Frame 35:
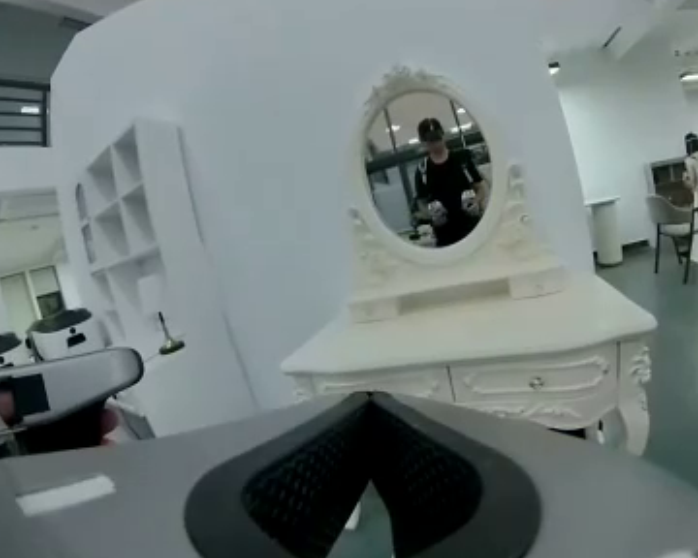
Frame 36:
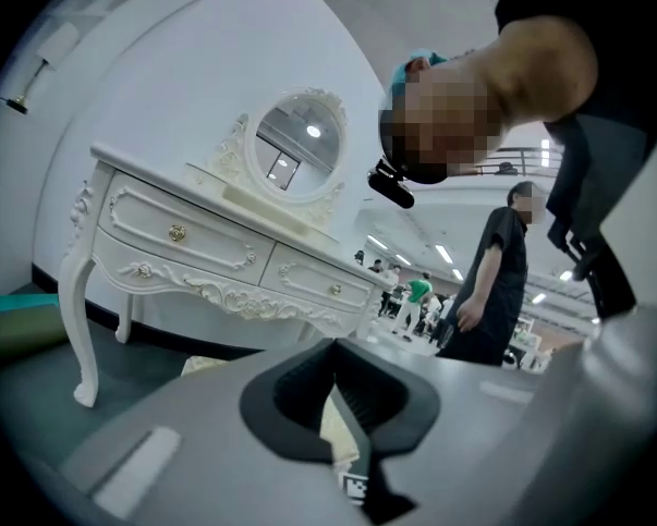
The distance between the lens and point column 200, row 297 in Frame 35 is 1403 mm.
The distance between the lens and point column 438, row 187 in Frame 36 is 2362 mm.
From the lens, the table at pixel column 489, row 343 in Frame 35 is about 640 mm away.
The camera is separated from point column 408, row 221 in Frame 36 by 3791 mm.
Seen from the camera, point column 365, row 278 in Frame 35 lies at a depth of 1106 mm.
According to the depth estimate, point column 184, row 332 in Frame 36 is 598 mm from the camera.
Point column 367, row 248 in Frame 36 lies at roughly 4568 mm from the camera.
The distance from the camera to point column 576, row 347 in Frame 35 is 524 mm.
